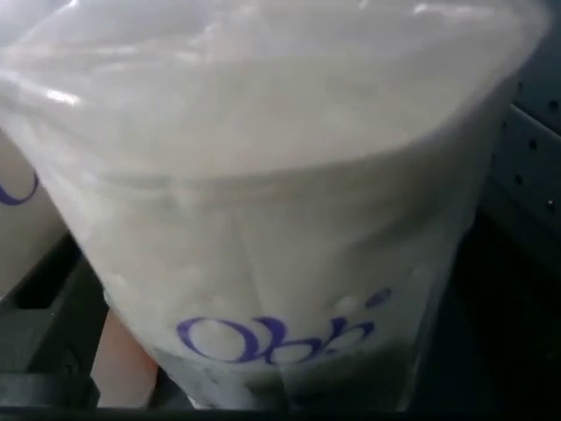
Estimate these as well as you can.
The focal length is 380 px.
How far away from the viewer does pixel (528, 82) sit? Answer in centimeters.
23.4 cm
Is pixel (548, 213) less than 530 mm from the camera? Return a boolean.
true
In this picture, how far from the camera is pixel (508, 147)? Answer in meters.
0.255 m
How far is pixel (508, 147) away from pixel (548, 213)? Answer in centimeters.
4.7 cm
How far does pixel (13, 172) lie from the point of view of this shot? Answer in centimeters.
9.1 cm
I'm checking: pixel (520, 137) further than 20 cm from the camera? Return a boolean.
true
